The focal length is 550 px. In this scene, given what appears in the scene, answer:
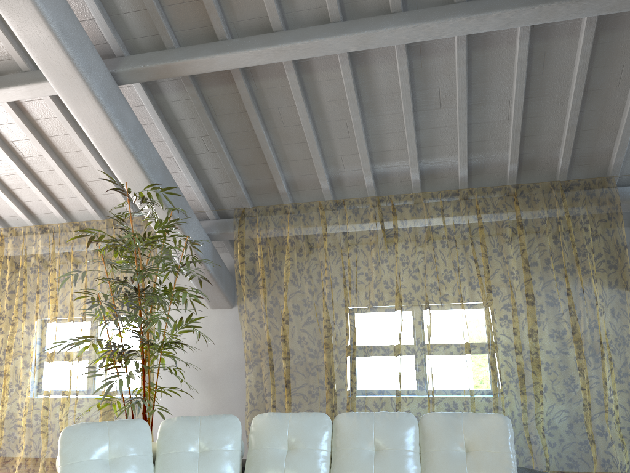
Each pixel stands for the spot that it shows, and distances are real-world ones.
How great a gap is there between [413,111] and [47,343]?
12.2 m

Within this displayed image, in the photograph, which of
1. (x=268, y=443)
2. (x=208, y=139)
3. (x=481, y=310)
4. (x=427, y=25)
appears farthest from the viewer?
(x=481, y=310)

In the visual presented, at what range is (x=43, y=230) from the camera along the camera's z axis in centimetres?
1404

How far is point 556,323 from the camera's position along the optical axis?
9806mm

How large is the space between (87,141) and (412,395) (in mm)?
7608

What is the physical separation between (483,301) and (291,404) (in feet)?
19.2

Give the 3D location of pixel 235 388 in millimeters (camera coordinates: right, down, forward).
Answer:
(-877, 1670, 6008)

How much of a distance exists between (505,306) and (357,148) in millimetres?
6579

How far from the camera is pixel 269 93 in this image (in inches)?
177

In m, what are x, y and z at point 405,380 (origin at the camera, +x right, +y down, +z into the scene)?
(1.62, 2.56, 9.74)

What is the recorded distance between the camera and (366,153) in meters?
4.83

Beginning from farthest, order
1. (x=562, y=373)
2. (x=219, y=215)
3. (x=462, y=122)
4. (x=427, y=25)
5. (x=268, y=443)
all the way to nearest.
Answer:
(x=562, y=373)
(x=219, y=215)
(x=462, y=122)
(x=427, y=25)
(x=268, y=443)

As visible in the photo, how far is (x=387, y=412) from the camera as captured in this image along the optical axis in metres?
3.06

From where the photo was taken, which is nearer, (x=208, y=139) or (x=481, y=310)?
(x=208, y=139)

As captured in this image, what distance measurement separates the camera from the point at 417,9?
381cm

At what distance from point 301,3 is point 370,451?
2967 millimetres

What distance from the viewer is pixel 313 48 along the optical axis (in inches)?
151

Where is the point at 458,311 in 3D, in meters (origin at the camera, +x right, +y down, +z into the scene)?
(2.73, 1.44, 10.43)

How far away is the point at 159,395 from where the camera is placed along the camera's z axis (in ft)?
20.3

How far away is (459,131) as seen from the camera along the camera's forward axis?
4551 millimetres

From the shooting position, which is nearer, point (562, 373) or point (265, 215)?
point (562, 373)

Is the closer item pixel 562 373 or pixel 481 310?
pixel 562 373

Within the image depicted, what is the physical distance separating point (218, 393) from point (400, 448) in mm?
3543
